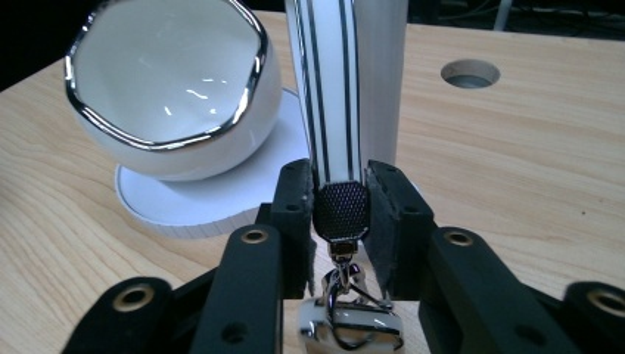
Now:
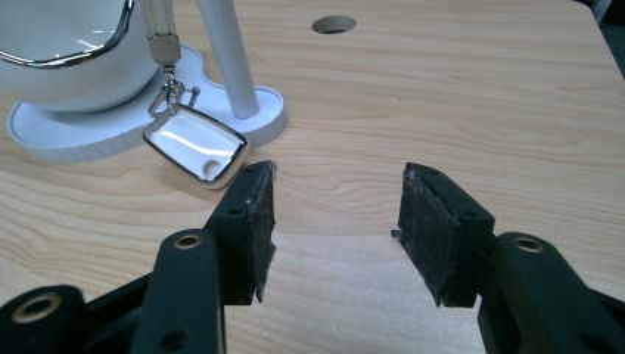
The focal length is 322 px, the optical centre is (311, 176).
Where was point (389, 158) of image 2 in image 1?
hidden
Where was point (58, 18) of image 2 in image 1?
[174, 68]
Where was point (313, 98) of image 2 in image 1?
[455, 189]
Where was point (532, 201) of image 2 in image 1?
out of view
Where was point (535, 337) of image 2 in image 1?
on the gripper
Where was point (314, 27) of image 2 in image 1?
[443, 72]
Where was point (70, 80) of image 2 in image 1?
[185, 160]
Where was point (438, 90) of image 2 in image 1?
out of view
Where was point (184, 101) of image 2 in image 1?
hidden
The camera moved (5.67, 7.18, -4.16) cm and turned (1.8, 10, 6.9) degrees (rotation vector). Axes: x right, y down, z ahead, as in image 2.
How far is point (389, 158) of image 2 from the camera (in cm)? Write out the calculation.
Match in image 1: hidden, so can't triangulate
Depth by eye ≈ 21.3 cm
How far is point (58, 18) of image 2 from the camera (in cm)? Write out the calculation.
Match in image 1: (174, 68)
Lens distortion: small
With the camera's turn undone = (174, 68) rotated by (-1.8, -10, -6.9) degrees = (90, 91)
Disparity in y = 91 - 18 = 73 px
Pixels from centre = 91 - 176 = -85 px
Depth = (focal length * move down - pixels from centre * move ahead) / disparity = (322 * 7.18 - (-85) * (-4.16)) / 73 = (2311.96 - 353.6) / 73 = 1958.36 / 73 = 26.8 cm
